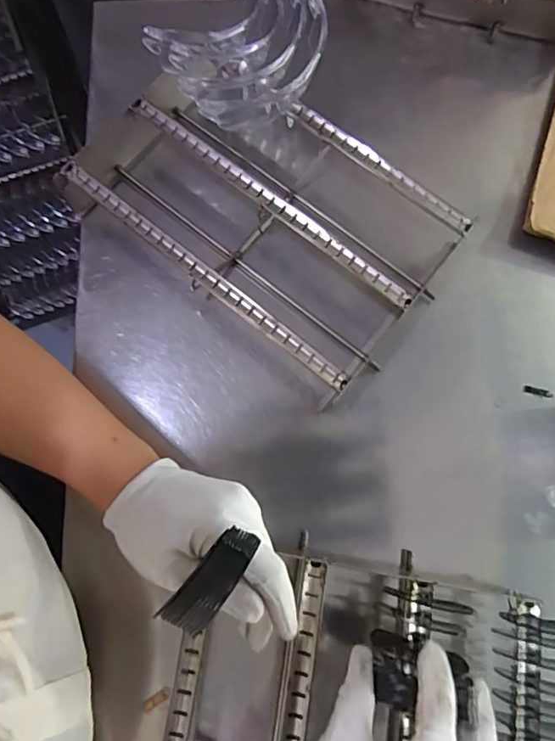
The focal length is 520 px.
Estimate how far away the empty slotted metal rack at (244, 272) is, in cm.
47.6
